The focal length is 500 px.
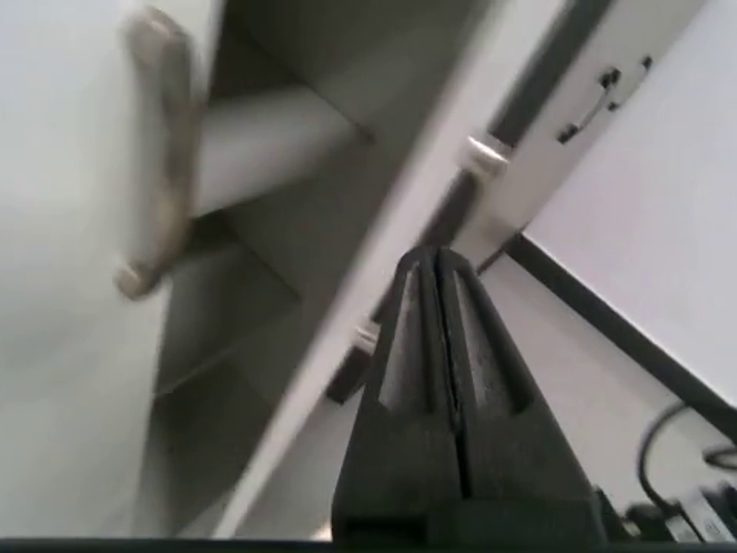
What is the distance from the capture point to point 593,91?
59.9 cm

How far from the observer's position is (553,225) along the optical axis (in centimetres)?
112.2

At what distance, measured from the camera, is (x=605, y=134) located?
38.04 inches

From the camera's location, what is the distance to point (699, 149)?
0.88m

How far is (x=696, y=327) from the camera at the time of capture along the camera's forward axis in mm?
1028

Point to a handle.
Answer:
(177, 154)

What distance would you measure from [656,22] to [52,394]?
724mm

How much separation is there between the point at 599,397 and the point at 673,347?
19.7 cm

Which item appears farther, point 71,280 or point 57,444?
point 57,444

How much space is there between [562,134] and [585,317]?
665 millimetres

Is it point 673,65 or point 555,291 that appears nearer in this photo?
point 673,65

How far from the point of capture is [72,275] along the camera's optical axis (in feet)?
0.58

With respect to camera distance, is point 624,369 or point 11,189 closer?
point 11,189

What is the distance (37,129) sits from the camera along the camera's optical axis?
0.452ft

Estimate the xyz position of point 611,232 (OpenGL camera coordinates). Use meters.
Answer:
(0.525, 0.095, -1.052)

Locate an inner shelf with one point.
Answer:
[272,139]

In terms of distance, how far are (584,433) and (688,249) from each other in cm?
44.1

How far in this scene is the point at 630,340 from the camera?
1.14 meters

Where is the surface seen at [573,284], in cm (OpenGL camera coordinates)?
(48.9, -2.0, -116.9)
